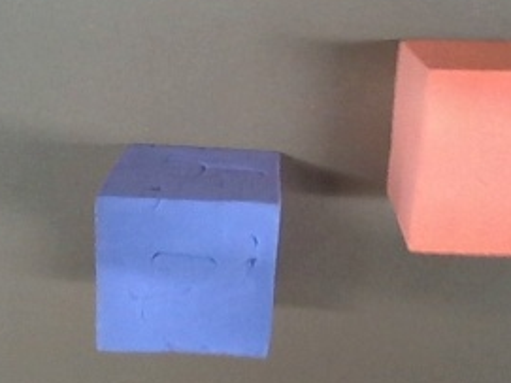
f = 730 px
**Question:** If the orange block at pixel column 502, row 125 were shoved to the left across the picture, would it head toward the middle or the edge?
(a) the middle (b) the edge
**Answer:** a

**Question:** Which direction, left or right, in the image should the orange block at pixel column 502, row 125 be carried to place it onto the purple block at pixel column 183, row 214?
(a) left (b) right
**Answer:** a

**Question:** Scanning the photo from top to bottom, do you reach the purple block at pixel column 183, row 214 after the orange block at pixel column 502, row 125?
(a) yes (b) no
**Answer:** a

